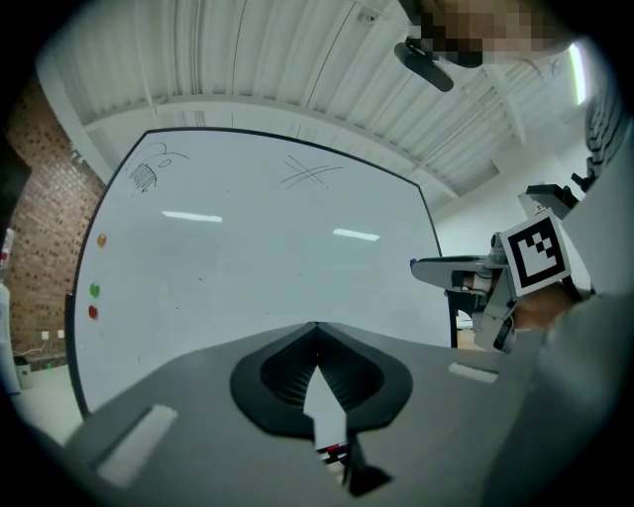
pixel <197, 264> depth from viewpoint = 24.2 centimetres
pixel <446, 240> camera range = 300.4 centimetres
depth at pixel <404, 191> = 58.0 centimetres
camera depth of pixel <312, 310> = 29.5 centimetres
depth of pixel <378, 231> = 43.5 centimetres
pixel <312, 310> to pixel <427, 141> straight line = 265.7 centimetres
